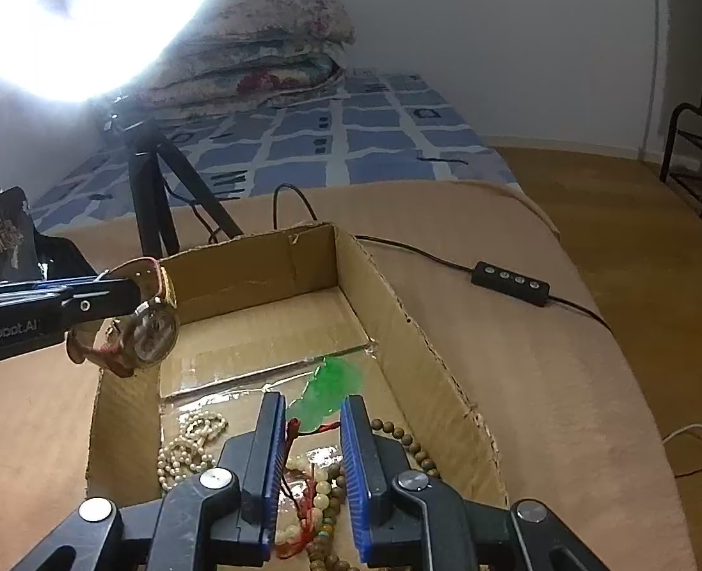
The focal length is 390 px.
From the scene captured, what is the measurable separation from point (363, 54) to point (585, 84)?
3.166 ft

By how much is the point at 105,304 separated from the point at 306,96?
0.983 metres

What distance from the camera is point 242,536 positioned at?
61 mm

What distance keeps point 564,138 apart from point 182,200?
1.620 meters

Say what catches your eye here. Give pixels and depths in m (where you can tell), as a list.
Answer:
- green pendant (326, 390)
- pearl necklace (182, 451)
- switch (510, 276): 0.319 m

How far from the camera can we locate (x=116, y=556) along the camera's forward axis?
4.9 centimetres

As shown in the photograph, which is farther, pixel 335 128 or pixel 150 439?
pixel 335 128

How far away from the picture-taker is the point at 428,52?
4.228 ft

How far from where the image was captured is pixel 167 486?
18.9cm

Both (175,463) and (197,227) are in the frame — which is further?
(197,227)

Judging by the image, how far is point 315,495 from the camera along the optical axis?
0.589 ft

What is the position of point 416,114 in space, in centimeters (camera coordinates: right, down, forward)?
(15.8, -39.1, 83.5)

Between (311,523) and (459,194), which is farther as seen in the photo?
(459,194)

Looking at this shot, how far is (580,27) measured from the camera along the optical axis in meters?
1.153

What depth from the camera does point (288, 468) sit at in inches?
7.88

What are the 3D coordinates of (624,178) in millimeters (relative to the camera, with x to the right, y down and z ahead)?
(1143, -443, 1294)

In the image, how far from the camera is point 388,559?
2.49 inches

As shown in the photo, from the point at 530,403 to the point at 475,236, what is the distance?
20.3 cm
